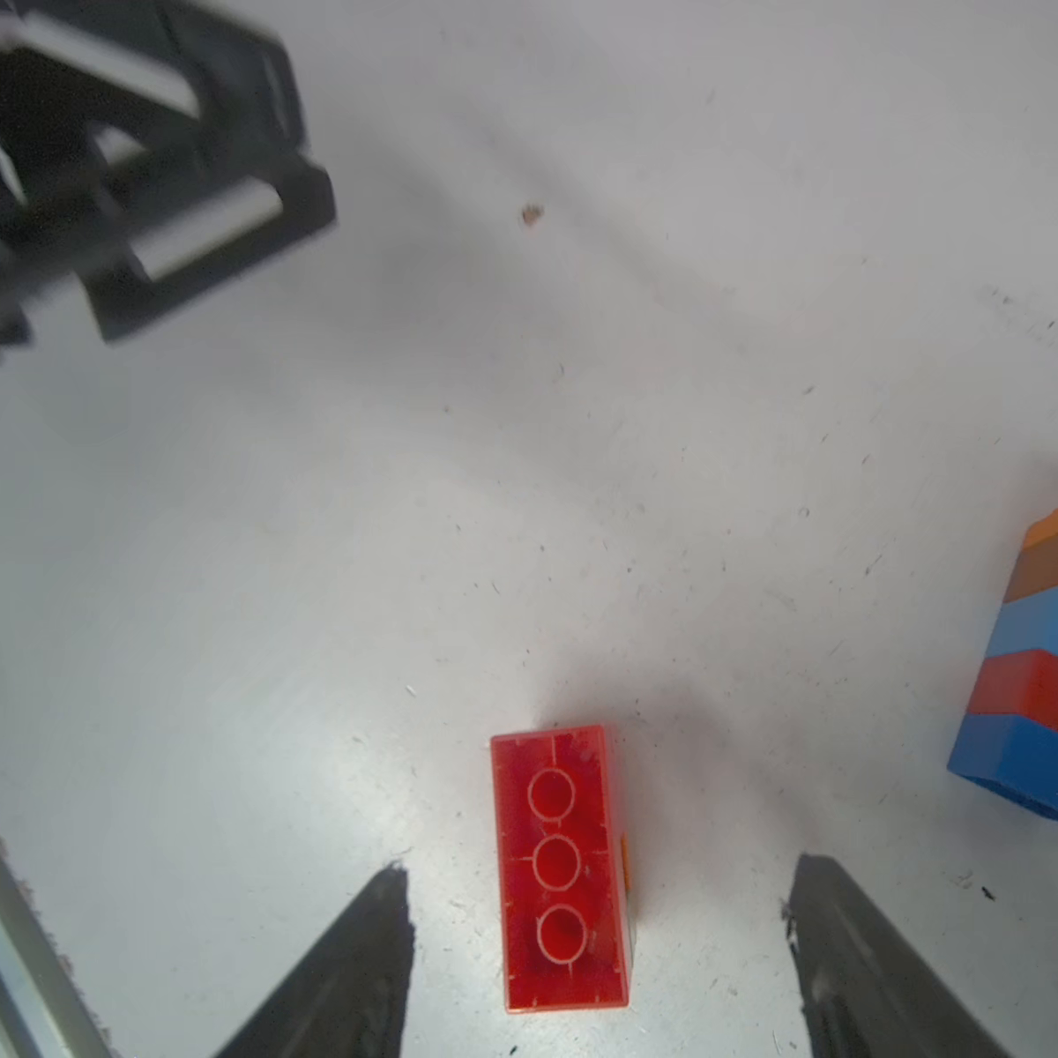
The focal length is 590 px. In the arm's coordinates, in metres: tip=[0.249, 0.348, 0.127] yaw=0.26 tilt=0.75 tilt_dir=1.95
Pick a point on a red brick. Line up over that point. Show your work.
Red brick: pixel (561, 870)
Spot straight below the gripper: (609, 833)
Error right in the image ≈ -0.012 m
Error up in the image ≈ -0.008 m
Image right, in the arm's axes = (cos(yaw), sin(yaw)) = (cos(0.26), sin(0.26)) = (0.966, 0.257)
Image up, in the arm's axes = (-sin(yaw), cos(yaw)) = (-0.257, 0.966)
Move = error right * image right + error up * image up = -0.012 * (0.966, 0.257) + (-0.008) * (-0.257, 0.966) = (-0.010, -0.011) m
Goal = tip + move = (0.249, 0.348) + (-0.010, -0.011) = (0.239, 0.337) m
Length of the move = sqrt((-0.010)^2 + (-0.011)^2) = 0.015 m
Lined up before the move (within 0.02 m)? 0.015 < 0.02, so yes
